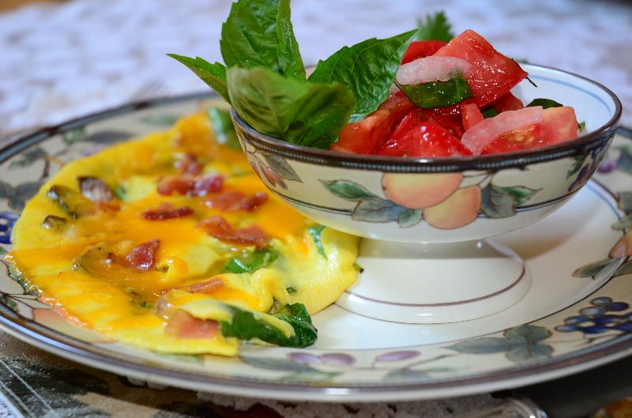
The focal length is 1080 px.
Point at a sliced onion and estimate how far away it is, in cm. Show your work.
Pixel: (432, 69)
Edges: (396, 75), (471, 64)
Size in pixels = sqrt((471 - 396)^2 + (75 - 64)^2) = 76 px
Real size ≈ 2.6 cm
Depth = focal length * real size / size in pixels = 1080 * 2.6 / 76 = 36.9 cm
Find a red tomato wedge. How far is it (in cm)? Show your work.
Pixel: (537, 133)
Edges: (480, 152), (576, 119)
Size in pixels = sqrt((576 - 480)^2 + (152 - 119)^2) = 102 px
Real size ≈ 3.4 cm
Depth = focal length * real size / size in pixels = 1080 * 3.4 / 102 = 36.0 cm
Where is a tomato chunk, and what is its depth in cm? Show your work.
Pixel: (424, 143)
Edges: (380, 147), (462, 144)
Size in pixels = sqrt((462 - 380)^2 + (147 - 144)^2) = 82 px
Real size ≈ 2.7 cm
Depth = focal length * real size / size in pixels = 1080 * 2.7 / 82 = 35.6 cm
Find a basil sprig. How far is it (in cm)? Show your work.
Pixel: (289, 105)
Edges: (229, 88), (346, 122)
Size in pixels = sqrt((346 - 229)^2 + (122 - 88)^2) = 122 px
Real size ≈ 4.0 cm
Depth = focal length * real size / size in pixels = 1080 * 4.0 / 122 = 35.4 cm
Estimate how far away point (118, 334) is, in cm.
34.2
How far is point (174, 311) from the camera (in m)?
0.35
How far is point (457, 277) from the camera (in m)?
0.40
